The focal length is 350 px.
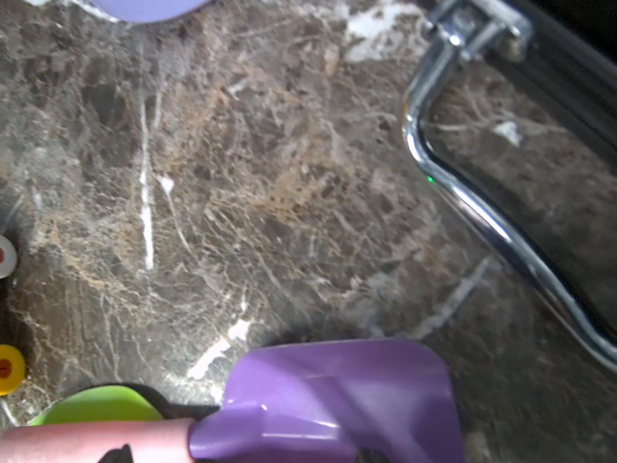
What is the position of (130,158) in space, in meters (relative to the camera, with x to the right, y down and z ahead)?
(-0.097, -0.038, 0.178)

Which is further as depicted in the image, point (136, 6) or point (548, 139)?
point (136, 6)

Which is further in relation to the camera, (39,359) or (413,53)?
(39,359)

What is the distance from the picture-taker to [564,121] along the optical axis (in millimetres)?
126

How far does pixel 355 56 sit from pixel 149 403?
17.3 centimetres

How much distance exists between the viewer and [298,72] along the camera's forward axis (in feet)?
0.529

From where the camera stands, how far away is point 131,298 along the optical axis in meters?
0.166

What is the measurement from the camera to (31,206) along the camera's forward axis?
19.3 centimetres

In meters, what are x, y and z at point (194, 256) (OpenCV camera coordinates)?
(-0.056, 0.012, 0.161)

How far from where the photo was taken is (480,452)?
125mm

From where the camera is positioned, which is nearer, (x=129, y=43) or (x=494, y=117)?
(x=494, y=117)

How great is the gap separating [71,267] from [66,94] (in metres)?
0.101

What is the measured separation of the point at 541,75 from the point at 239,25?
4.87 inches

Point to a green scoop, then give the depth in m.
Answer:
[95,413], 0.153 m

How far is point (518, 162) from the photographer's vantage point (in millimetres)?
137

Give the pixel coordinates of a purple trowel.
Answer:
[337, 390]

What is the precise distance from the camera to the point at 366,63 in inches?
6.09

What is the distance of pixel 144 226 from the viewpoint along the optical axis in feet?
0.558

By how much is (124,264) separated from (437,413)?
0.499 feet
